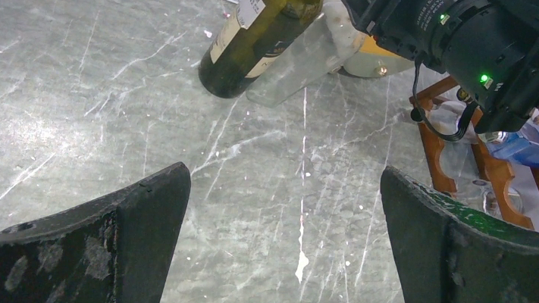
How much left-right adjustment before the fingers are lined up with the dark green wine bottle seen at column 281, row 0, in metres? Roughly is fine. 0.01 metres left or so.
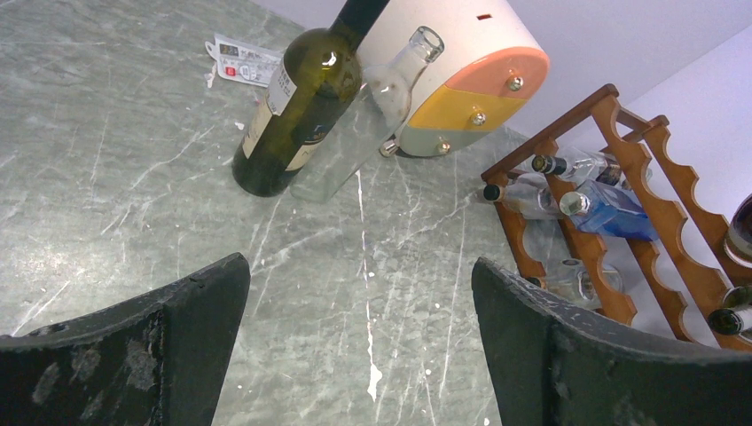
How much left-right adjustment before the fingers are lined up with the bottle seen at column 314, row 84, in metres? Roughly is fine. 0.05 metres left or so.
